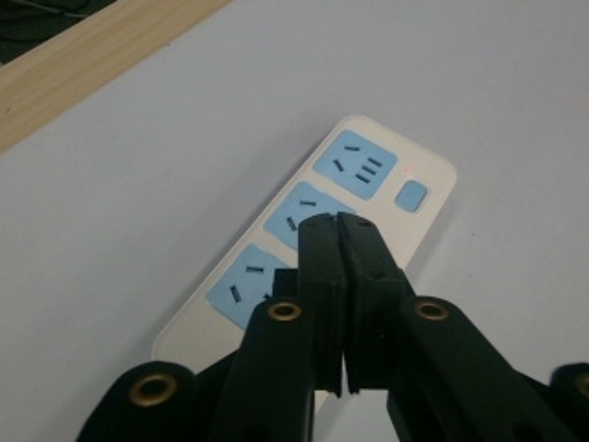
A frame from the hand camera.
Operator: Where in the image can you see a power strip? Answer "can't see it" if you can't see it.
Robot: <367, 185>
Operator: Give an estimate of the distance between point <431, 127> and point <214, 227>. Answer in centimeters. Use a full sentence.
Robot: In the real scene, point <431, 127> and point <214, 227> are separated by 15.3 cm, point to point.
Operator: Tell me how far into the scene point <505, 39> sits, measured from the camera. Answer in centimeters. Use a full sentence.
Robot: The distance from the camera to point <505, 39> is 30.2 cm.
